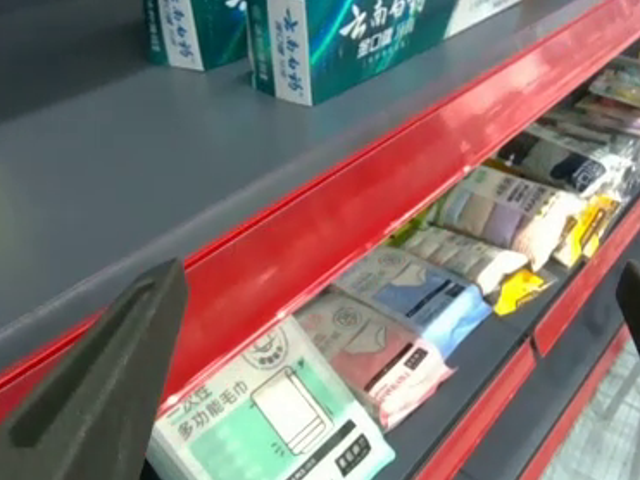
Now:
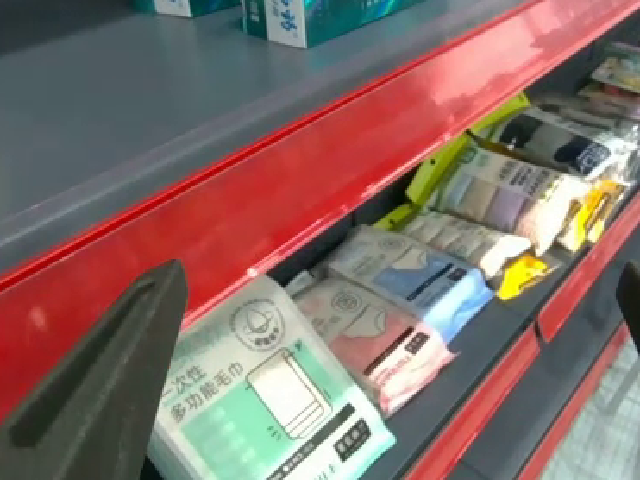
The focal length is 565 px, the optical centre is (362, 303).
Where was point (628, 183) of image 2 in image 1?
[623, 199]
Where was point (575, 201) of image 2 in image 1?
[570, 217]
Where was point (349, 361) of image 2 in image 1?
[350, 377]
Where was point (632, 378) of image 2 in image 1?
[630, 384]
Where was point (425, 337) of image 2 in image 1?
[423, 353]
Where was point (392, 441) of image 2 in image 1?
[391, 455]
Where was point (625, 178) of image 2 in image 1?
[620, 194]
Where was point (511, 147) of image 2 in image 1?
[509, 163]
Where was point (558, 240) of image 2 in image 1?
[554, 256]
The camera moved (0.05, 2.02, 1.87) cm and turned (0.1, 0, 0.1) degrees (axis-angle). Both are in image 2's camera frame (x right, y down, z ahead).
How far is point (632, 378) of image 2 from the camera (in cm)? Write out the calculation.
Same point in image 1: (630, 384)
Lens distortion: small
Without the rotation = (630, 384) rotated by (-0.1, 0, -0.1) degrees = (630, 385)
Parallax in y = 385 − 378 = 7 px, too small to triangulate
Estimated depth ≈ 126.6 cm
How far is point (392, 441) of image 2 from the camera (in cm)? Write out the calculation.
Same point in image 1: (391, 455)
Lens distortion: small
Without the rotation = (391, 455) rotated by (-0.1, 0, -0.1) degrees = (391, 456)
Parallax in y = 456 − 441 = 15 px
Pixels from centre = 456 − 303 = 153 px
Depth = (focal length × move down − pixels from centre × move ahead) ÷ parallax = (565 × 2.02 − 153 × 1.87) ÷ 15 = (1141.3 − 286.11) ÷ 15 = 855.19 ÷ 15 = 57.0 cm
